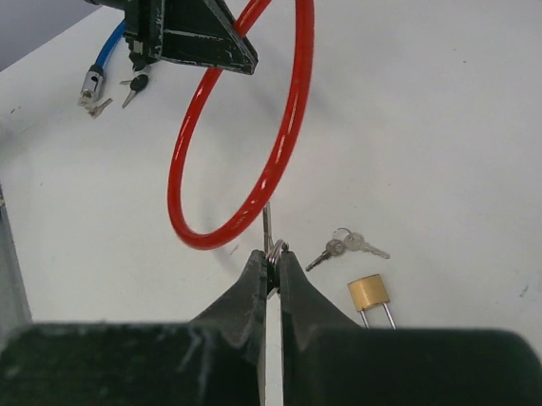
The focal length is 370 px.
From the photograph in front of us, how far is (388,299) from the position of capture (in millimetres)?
313

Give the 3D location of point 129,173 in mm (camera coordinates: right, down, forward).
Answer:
(-183, -38, 484)

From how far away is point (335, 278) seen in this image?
0.345 metres

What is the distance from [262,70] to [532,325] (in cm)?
42.0

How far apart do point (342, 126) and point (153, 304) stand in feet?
0.936

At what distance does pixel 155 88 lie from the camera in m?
0.555

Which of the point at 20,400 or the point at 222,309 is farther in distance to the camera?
the point at 222,309

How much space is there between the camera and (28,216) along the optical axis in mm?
497

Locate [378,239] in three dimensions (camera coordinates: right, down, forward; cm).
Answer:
(10.3, 3.5, 35.1)

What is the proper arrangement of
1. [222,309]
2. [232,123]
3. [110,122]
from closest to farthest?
[222,309] < [232,123] < [110,122]

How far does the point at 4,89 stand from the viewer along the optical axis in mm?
670

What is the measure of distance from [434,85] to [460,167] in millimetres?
116

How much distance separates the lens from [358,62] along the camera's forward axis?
47.1 cm

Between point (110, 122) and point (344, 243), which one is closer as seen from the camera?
point (344, 243)

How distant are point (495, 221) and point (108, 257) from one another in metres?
0.407

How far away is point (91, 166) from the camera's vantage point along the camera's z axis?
0.510 m

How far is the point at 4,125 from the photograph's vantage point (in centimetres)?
61.6

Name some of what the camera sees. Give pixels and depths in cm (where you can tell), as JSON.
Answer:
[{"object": "brass padlock", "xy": [368, 291], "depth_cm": 31.8}, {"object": "small key", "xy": [268, 227]}]
